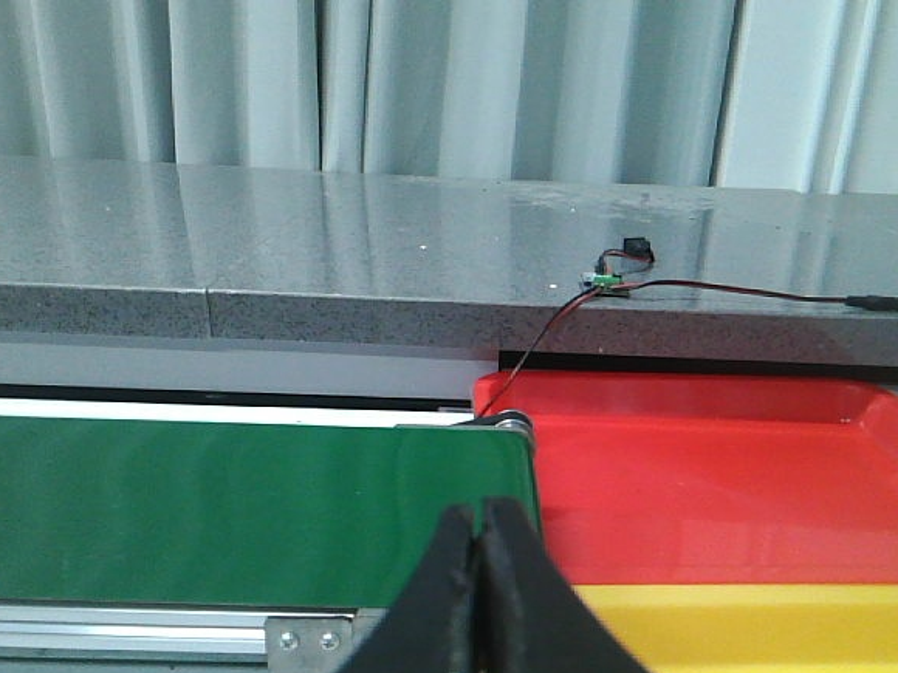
Prompt: Which one, up or down in the camera frame, makes the tool point straight at the yellow plastic tray at (785, 664)?
Response: down

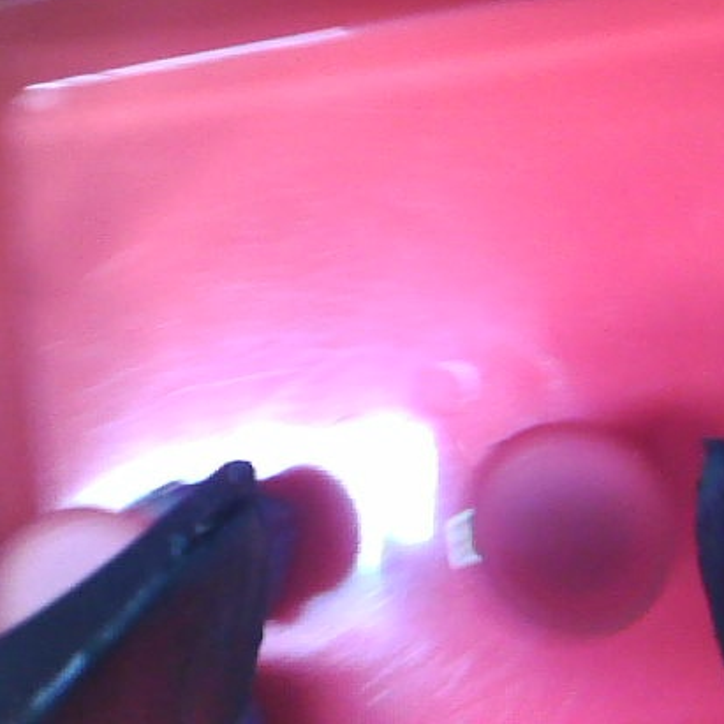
Prompt: Which one, up or down in the camera frame, makes the tool point straight at the red tray at (663, 164)?
Response: up

